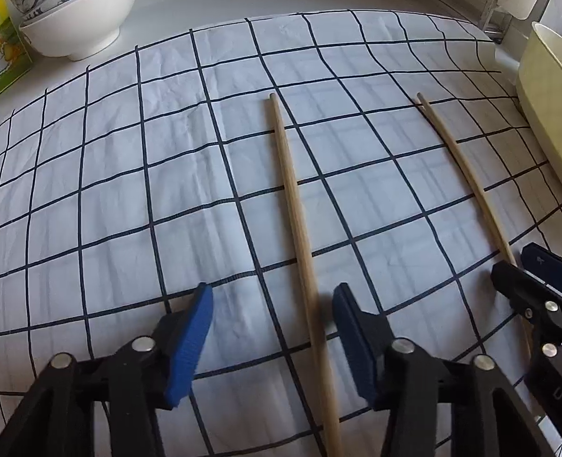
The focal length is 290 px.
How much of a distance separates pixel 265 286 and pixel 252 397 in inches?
1.98

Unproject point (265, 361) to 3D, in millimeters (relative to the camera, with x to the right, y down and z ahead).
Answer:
(-6, 57, 114)

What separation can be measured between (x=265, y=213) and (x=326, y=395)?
91mm

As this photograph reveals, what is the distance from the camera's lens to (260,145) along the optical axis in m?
0.160

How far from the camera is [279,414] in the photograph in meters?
0.105

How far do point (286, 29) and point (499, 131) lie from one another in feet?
0.629

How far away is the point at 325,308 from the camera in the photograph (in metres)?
0.125

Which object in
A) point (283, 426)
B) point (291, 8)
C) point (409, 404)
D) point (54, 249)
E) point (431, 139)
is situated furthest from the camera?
point (291, 8)

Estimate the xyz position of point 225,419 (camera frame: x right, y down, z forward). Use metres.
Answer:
(-0.023, 0.082, 0.103)

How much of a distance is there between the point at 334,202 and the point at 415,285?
2.32 inches

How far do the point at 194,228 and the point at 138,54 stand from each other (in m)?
0.161

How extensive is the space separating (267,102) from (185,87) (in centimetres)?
6.1

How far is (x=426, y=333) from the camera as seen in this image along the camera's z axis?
120 millimetres

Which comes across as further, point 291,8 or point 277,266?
point 291,8

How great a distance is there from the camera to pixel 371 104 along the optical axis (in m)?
0.178

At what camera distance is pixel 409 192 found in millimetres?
151

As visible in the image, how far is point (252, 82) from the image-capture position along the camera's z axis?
18.2cm

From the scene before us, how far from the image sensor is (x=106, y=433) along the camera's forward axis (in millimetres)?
94

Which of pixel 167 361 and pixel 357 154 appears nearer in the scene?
pixel 167 361

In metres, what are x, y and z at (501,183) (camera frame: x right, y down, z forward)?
(0.154, -0.030, 0.156)

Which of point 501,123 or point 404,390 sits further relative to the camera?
point 501,123

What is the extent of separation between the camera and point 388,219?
0.143 m

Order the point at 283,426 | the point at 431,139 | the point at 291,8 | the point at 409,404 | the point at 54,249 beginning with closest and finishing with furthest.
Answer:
the point at 409,404, the point at 283,426, the point at 54,249, the point at 431,139, the point at 291,8
